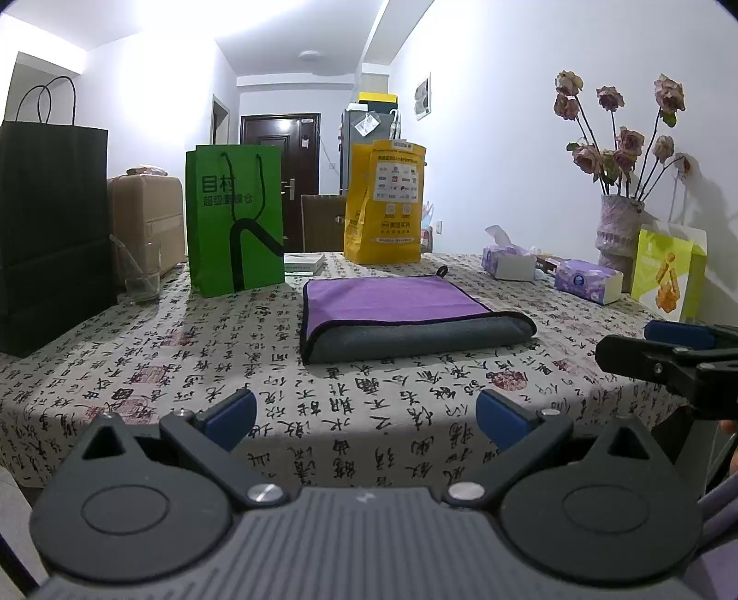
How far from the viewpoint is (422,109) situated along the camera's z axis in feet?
7.95

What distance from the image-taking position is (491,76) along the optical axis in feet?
4.50

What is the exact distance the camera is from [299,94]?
171.17 inches

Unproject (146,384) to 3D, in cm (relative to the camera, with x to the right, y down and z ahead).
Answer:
(-22.5, 7.8, 29.5)

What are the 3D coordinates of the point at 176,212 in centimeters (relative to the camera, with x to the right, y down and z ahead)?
(-47.5, -23.8, 74.5)

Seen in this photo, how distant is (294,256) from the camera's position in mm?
817

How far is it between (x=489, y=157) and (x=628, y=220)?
104.1 cm

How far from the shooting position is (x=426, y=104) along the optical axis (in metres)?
2.31

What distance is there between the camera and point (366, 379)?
13.25 inches

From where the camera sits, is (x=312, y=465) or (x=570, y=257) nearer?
(x=312, y=465)

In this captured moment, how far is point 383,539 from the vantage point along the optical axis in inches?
1.83

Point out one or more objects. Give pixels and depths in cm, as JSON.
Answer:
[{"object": "patterned tablecloth", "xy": [351, 406], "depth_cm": 29.0}]

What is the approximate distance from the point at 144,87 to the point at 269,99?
2638 mm

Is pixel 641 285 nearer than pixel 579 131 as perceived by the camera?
Yes

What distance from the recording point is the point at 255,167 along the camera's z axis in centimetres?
57.6

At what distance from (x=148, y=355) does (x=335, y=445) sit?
0.26m

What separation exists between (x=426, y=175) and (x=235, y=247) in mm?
2225

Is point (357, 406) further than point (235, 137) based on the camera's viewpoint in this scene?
No
